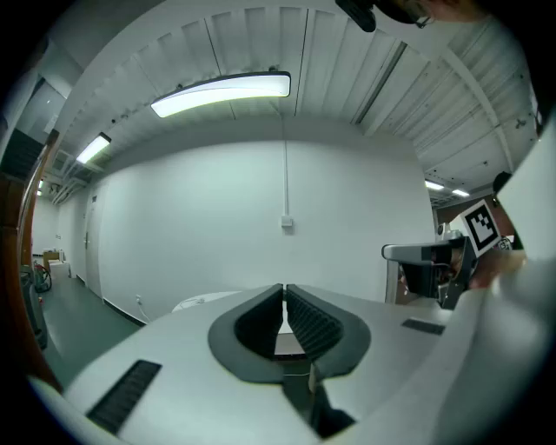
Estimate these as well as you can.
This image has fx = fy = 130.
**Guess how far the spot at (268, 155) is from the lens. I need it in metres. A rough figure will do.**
1.2

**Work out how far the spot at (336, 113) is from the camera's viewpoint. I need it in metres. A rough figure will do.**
1.2

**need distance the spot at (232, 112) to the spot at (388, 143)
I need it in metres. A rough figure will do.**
2.0

